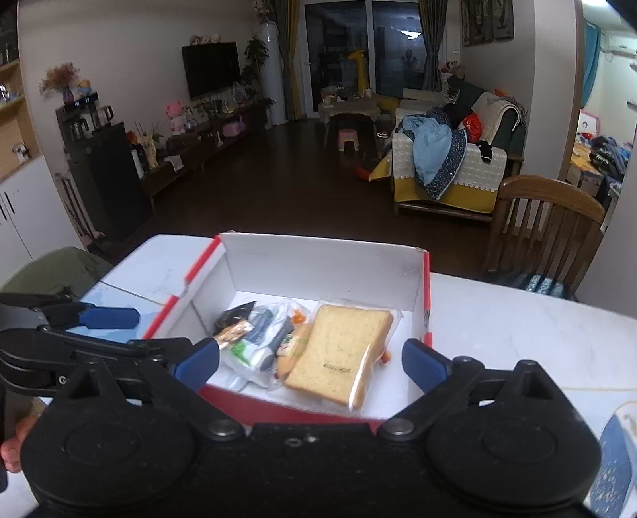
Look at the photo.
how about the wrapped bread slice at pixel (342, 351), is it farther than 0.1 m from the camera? Yes.
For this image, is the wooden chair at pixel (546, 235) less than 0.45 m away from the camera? No.
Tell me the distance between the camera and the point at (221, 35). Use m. 2.85
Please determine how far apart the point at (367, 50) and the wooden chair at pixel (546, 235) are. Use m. 4.17
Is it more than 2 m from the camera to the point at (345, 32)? Yes.
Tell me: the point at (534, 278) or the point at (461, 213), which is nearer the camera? point at (534, 278)
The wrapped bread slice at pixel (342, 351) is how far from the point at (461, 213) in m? 1.76
